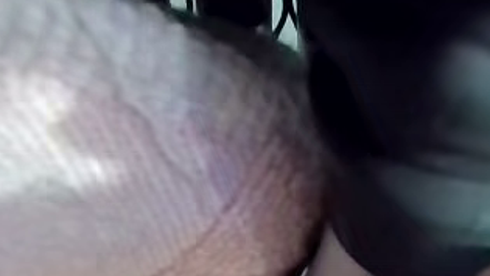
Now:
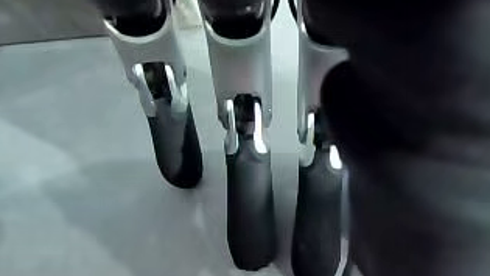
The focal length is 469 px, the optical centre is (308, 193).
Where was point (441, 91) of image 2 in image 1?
on the gripper
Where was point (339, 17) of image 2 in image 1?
on the gripper
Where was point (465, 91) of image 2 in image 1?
on the gripper
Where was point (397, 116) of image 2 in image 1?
on the gripper
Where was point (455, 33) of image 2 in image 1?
on the gripper
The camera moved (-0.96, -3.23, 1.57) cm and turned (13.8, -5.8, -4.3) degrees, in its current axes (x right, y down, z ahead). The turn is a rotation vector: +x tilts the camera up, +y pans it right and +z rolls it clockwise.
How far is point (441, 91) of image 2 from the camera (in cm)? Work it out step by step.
In image 1: it moves with the camera, so can't triangulate
Estimated depth ~ 5.6 cm
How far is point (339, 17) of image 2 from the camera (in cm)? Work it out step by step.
In image 1: it moves with the camera, so can't triangulate
Estimated depth ~ 6.1 cm
